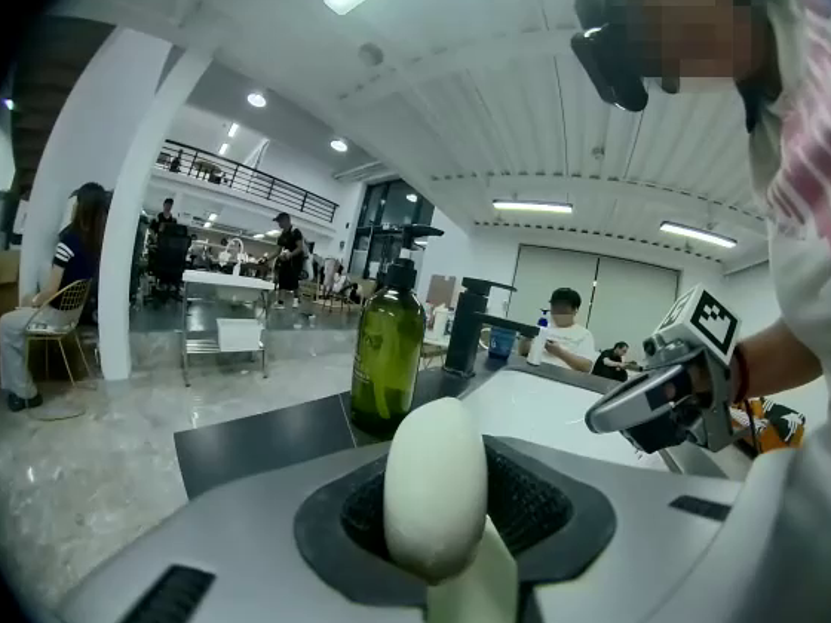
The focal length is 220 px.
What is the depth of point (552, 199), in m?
3.12
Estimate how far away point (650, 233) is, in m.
2.98
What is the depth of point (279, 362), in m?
1.96
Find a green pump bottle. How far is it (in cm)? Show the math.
Pixel: (389, 349)
Opposite edges: (359, 321), (423, 333)
Apparent size = √((423 − 359)² + (333 − 321)²) = 65 px
Actual size ≈ 5.5 cm
Depth = focal length × actual size / apparent size = 220 × 5.5 / 65 = 18.6 cm
